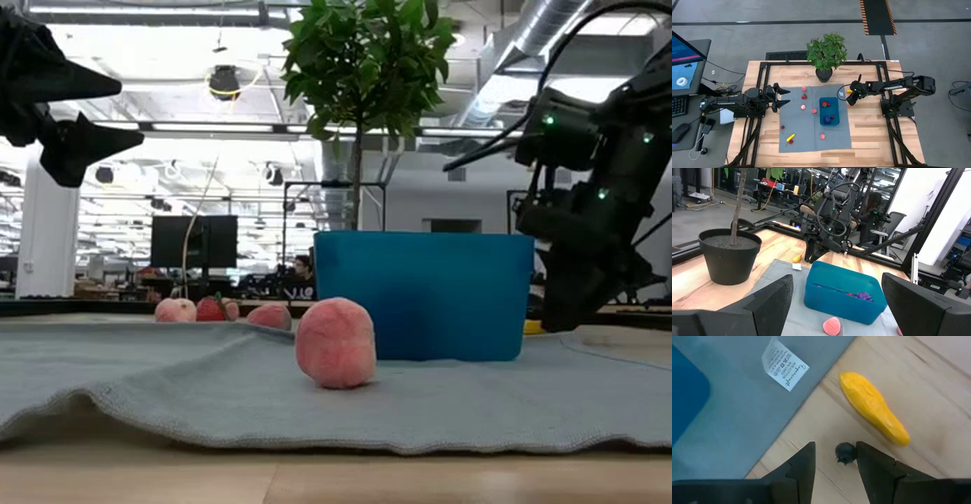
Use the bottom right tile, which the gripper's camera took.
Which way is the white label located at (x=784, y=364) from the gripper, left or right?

Confirmed: left.

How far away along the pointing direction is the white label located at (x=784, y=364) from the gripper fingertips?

3 centimeters forward.

